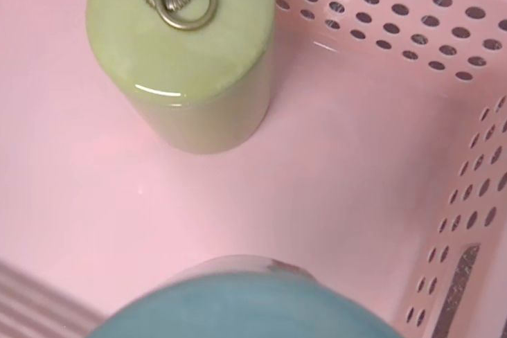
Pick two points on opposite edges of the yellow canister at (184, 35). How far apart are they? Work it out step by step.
Real span ≈ 7.6 cm
Edges: (87, 31), (272, 39)
Span in pixels = √((272 - 87)² + (39 - 31)²) = 185 px
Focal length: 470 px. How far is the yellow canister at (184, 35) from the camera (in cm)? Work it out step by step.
Depth = focal length × real span / span in pixels = 470 × 7.6 / 185 = 19.3 cm
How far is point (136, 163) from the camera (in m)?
0.274
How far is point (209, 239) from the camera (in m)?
0.264
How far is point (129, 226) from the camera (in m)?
0.269
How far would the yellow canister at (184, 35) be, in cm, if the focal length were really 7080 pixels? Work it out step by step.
Depth = focal length × real span / span in pixels = 7080 × 7.6 / 185 = 290.9 cm
